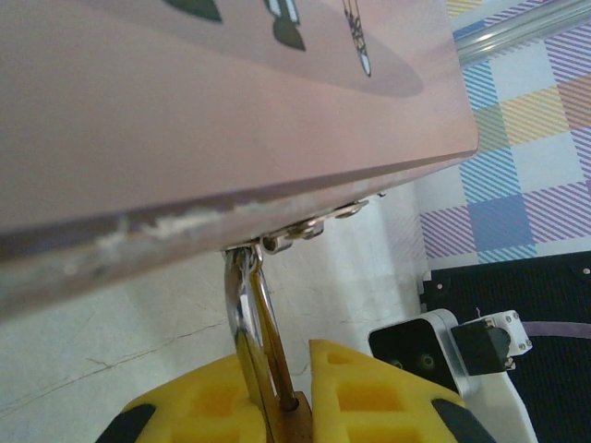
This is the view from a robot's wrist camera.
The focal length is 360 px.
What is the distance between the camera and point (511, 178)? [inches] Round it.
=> 25 inches
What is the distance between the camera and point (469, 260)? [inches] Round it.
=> 25 inches
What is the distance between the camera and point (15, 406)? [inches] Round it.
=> 4 inches
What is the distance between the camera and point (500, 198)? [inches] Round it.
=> 25 inches
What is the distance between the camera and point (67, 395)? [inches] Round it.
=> 4 inches
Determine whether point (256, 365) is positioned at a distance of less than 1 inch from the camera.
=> no
